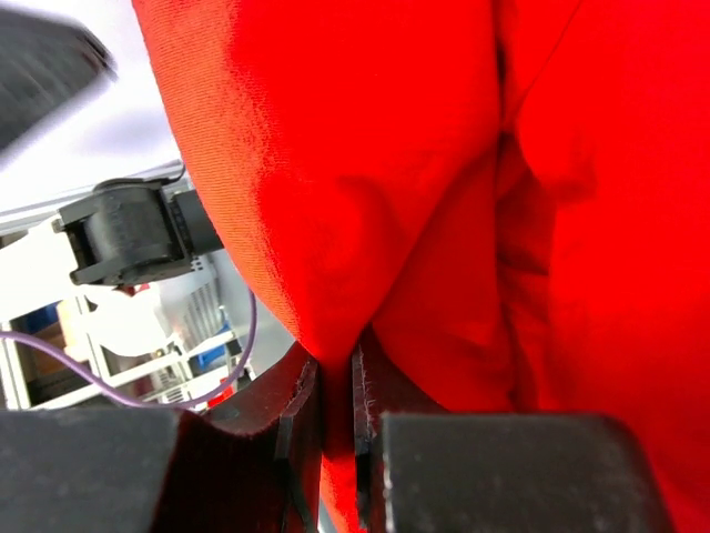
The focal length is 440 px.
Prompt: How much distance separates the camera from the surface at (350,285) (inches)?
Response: Around 4 in.

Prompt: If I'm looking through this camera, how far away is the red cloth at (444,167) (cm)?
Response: Around 12 cm.

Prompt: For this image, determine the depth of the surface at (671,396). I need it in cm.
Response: Around 10 cm.

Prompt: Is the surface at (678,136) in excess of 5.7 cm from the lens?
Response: Yep.

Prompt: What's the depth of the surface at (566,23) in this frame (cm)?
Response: Around 10 cm.

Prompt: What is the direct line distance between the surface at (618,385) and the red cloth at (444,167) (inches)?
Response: Around 3 in.

